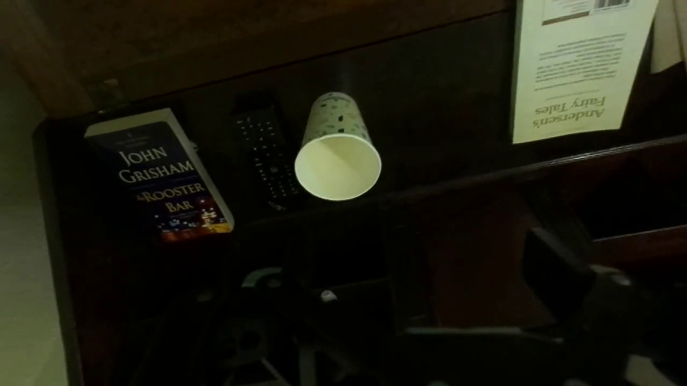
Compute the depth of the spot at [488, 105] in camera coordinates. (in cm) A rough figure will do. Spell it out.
forty-nine centimetres

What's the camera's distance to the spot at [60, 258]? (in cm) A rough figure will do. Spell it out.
forty-six centimetres

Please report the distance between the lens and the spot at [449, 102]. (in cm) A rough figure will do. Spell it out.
forty-nine centimetres

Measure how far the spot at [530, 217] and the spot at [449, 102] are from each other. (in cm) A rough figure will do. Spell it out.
eighteen centimetres

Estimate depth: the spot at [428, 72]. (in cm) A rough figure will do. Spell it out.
forty-six centimetres

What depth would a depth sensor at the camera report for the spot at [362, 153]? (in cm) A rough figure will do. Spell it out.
forty-four centimetres

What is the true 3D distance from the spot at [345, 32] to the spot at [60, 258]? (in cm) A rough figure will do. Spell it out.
forty-two centimetres

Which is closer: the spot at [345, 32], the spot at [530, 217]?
the spot at [345, 32]

